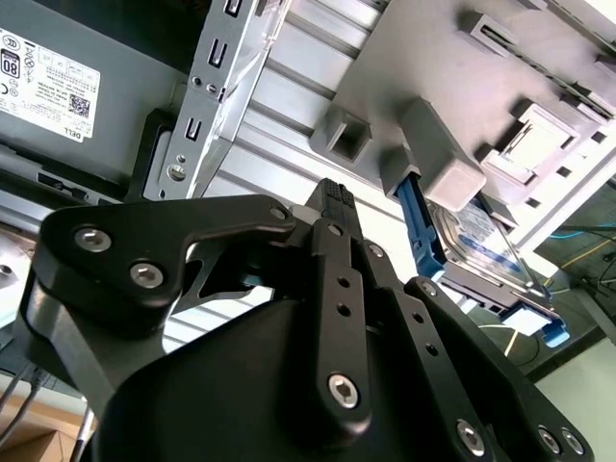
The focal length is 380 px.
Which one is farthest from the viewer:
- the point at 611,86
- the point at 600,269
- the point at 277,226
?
the point at 600,269

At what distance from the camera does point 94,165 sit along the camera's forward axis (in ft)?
0.699

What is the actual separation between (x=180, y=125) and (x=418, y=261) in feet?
0.554

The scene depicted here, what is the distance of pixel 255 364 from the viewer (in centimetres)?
7.0

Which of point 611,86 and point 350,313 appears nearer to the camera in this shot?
point 350,313

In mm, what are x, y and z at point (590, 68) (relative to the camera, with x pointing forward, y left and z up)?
(309, -232, 131)

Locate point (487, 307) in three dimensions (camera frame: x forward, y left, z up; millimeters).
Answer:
(261, -125, -54)

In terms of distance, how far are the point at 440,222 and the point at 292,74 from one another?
17.9 cm

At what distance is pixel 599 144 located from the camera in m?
0.350

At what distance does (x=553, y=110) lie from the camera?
328 millimetres

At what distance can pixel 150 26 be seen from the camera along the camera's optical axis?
0.216m

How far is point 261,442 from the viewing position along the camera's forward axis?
0.188 ft

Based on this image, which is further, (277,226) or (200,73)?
(200,73)

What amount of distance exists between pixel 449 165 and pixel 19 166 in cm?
23.8

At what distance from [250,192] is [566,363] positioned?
1895mm

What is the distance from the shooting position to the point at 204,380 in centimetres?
6.2

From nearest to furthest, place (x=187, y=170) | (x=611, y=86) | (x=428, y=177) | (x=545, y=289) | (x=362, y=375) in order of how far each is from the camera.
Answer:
(x=362, y=375)
(x=187, y=170)
(x=428, y=177)
(x=545, y=289)
(x=611, y=86)

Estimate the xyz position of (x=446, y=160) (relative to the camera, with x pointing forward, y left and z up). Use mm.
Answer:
(219, -80, 40)

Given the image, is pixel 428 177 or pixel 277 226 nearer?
pixel 277 226

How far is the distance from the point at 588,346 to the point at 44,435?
1.997 metres

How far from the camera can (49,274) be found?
0.224 ft

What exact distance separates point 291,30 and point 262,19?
5.23 inches

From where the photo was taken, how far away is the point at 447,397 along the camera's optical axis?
7.2 centimetres
